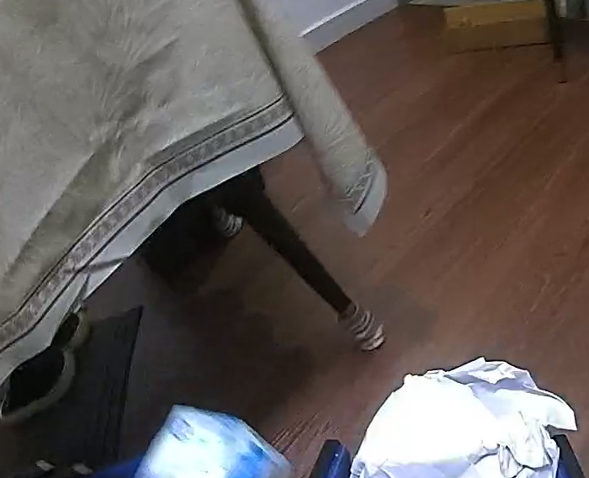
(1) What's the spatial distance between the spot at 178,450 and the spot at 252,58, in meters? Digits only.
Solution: 0.354
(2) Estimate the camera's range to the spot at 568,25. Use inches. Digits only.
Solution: 58.2
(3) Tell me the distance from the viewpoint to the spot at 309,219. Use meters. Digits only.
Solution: 1.180
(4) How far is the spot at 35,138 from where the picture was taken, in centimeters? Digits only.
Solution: 40.3
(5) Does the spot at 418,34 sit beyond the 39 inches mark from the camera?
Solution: yes
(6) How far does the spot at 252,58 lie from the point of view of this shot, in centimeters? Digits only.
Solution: 46.6
